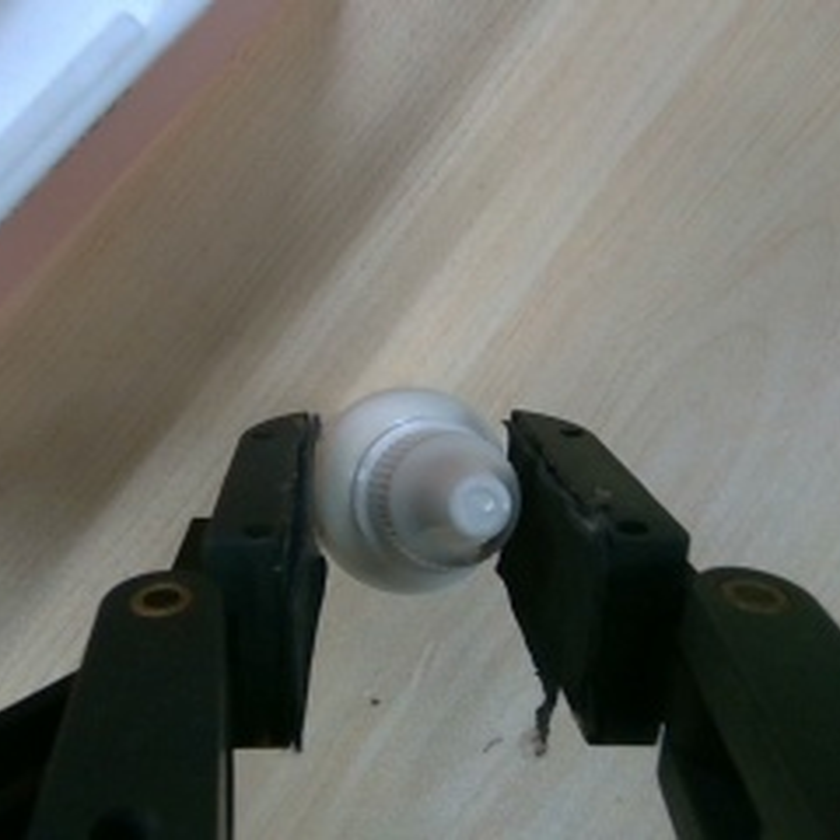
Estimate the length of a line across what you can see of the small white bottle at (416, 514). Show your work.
Real span ≈ 2.5 cm
Opposite edges: (416, 390), (416, 589)
Span in pixels = 589 − 390 = 199 px
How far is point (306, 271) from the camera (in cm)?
15.9
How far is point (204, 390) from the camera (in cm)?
15.6
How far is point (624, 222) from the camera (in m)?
0.17
